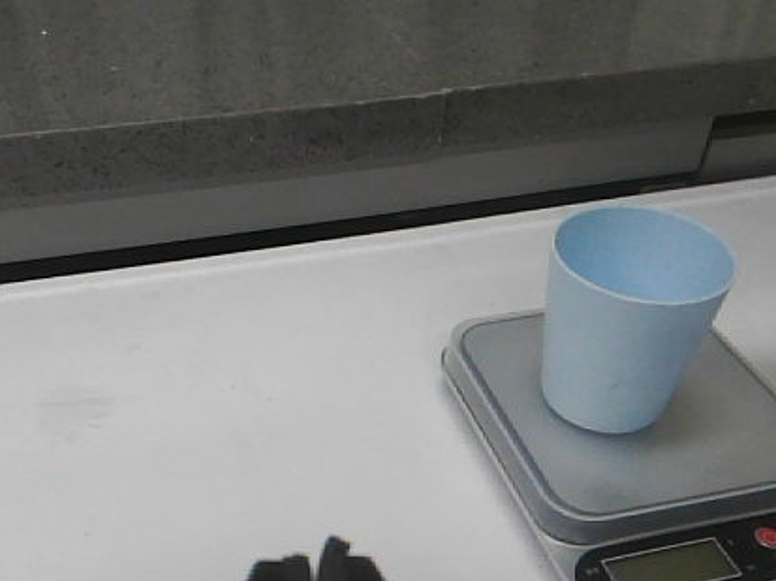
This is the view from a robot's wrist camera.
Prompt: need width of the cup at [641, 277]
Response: Somewhere near 6.7 cm.

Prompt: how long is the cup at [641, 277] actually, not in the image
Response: Best guess, 10.1 cm.

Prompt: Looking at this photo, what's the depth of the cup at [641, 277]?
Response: Somewhere near 42.6 cm.

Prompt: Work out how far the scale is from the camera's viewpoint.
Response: Its depth is about 40.6 cm.

